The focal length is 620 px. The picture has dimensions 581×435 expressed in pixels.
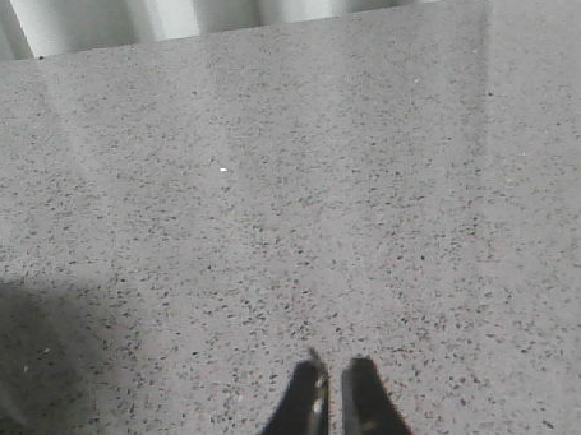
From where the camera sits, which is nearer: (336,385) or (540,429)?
(336,385)

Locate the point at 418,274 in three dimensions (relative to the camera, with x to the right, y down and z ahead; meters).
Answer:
(0.062, 0.028, 0.300)

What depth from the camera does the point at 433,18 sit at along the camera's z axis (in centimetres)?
56.3

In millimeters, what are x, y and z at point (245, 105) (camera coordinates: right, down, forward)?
(-34, -85, 479)

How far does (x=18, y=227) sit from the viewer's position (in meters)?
0.387

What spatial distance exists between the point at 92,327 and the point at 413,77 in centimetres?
29.9

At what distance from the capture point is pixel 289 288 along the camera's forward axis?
0.307m

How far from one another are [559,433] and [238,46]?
451 millimetres

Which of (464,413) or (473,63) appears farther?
(473,63)

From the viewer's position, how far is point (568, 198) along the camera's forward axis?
329mm

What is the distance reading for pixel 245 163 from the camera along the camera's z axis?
409 millimetres

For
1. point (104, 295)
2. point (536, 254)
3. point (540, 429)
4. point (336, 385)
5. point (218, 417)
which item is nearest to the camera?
point (336, 385)

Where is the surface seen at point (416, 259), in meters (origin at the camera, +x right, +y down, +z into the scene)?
(0.063, 0.021, 0.309)

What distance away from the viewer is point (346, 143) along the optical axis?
411 millimetres

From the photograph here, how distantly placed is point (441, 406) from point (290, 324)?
3.12 inches

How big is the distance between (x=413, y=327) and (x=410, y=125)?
0.183m

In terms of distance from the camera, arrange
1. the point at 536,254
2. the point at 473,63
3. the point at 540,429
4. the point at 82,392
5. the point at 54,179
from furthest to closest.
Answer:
the point at 473,63 > the point at 54,179 > the point at 536,254 > the point at 82,392 > the point at 540,429

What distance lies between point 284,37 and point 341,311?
360 millimetres

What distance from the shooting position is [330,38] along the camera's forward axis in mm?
561

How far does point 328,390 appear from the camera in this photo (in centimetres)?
9.7

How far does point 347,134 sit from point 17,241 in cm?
21.4

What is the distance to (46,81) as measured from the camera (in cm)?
57.1

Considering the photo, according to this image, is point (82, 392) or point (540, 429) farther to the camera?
point (82, 392)
